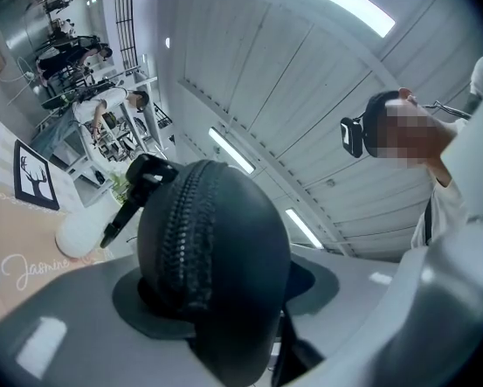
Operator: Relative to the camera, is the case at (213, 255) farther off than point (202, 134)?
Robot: no
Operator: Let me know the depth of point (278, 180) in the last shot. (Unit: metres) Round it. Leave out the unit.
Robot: 2.5
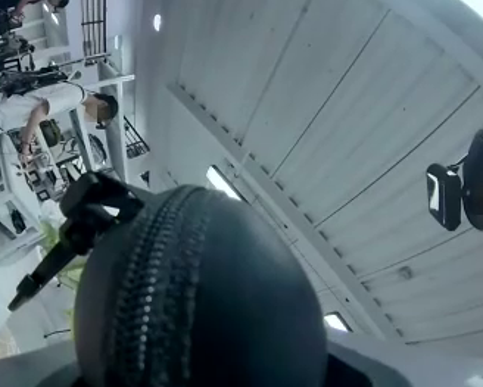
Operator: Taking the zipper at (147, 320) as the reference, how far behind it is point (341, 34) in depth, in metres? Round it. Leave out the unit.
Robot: 1.4
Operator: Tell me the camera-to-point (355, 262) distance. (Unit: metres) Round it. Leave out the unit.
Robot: 2.1
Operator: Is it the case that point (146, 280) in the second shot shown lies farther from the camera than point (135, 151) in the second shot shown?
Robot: no
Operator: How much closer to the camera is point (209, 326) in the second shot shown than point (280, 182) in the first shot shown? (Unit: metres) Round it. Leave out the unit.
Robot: 2.5
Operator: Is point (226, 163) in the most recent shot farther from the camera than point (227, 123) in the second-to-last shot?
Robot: yes
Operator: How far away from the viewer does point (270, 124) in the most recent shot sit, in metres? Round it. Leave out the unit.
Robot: 2.2
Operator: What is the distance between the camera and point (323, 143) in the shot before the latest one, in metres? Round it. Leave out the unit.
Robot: 1.6
